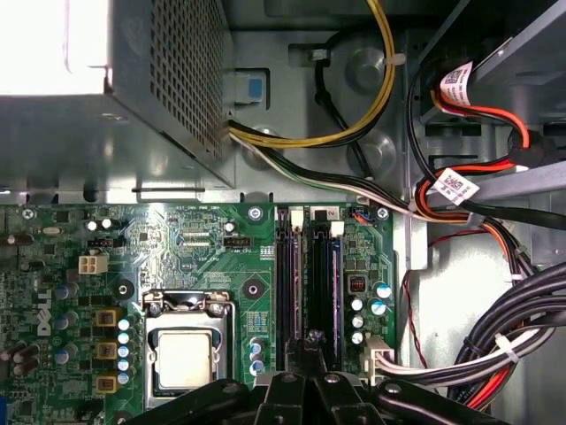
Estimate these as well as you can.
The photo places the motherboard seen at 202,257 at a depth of 20.1 centimeters.
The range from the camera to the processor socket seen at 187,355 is 19.3 centimeters.
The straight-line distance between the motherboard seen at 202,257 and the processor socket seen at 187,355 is 5.4 centimeters.
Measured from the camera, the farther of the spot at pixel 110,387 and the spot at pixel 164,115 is the spot at pixel 110,387.
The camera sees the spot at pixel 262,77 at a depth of 21.5 centimeters.
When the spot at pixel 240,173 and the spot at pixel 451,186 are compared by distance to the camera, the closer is the spot at pixel 451,186.
